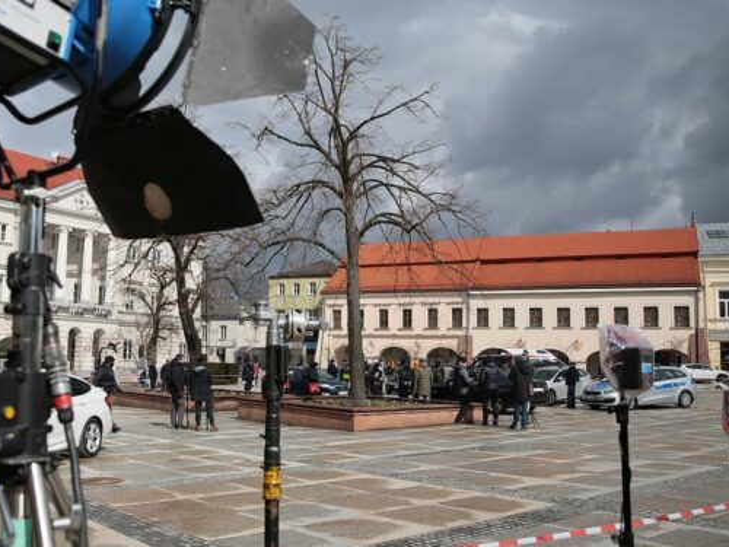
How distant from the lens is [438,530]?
7689 millimetres

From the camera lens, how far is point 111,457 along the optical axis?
13.3m

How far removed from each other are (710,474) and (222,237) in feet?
47.6

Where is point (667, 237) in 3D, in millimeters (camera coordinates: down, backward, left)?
(-2848, -61129, -23598)

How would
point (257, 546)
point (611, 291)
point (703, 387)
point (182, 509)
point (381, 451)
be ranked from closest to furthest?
point (257, 546)
point (182, 509)
point (381, 451)
point (703, 387)
point (611, 291)

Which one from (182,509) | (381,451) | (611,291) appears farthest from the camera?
(611,291)

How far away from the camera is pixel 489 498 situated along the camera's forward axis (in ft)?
31.5

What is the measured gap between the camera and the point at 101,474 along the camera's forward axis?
36.5 ft

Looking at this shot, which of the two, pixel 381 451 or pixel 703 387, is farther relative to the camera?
pixel 703 387

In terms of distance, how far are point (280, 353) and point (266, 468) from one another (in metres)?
0.62

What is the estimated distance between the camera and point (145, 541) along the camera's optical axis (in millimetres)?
6999

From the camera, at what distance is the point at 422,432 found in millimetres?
18763

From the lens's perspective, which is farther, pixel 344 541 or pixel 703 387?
pixel 703 387

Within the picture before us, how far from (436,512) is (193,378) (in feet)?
38.8

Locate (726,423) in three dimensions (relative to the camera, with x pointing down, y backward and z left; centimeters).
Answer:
(128, -671, -309)

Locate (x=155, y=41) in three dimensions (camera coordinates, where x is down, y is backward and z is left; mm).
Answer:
(-752, -2443, 679)

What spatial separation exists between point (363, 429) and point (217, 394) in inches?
376

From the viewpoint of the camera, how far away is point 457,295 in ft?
204

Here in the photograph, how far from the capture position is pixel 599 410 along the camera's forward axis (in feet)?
94.6

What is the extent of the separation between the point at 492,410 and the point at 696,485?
433 inches

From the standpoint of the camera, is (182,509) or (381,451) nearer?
(182,509)

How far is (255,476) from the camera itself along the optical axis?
1128 cm

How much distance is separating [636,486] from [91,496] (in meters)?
7.34
